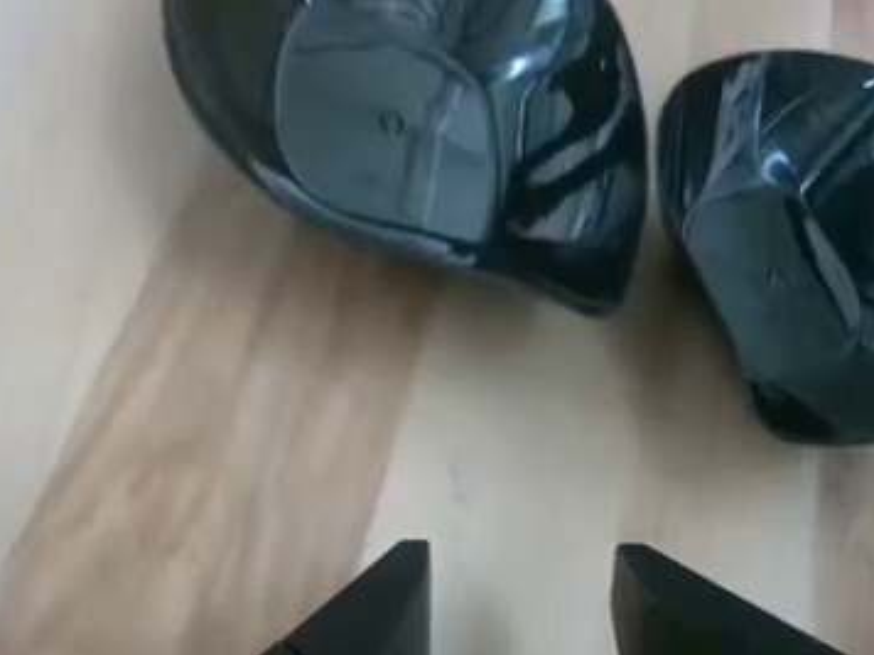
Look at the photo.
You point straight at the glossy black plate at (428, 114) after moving 0.01 metres to the left and 0.06 metres up.
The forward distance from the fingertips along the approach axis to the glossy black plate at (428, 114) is 0.05 metres.
